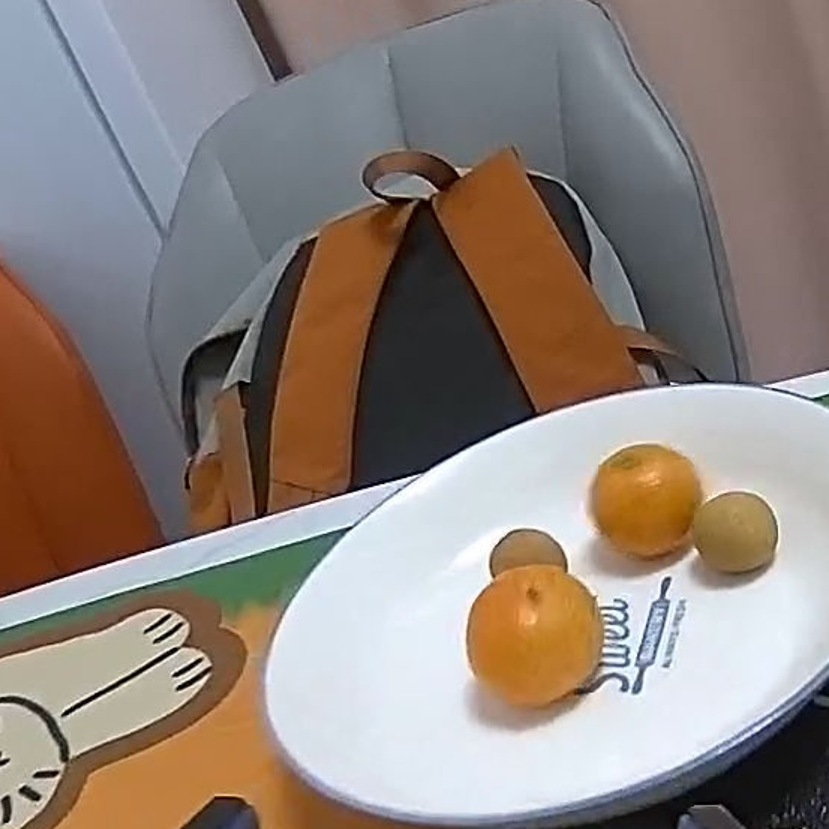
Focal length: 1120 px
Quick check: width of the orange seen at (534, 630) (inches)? That'd be about 1.6 in.
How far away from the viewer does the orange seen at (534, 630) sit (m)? Roughly 0.327 m from the viewpoint.
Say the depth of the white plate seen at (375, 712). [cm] The depth is 34.7 cm.
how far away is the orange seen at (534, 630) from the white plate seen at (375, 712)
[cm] Around 5.9 cm, point to point.
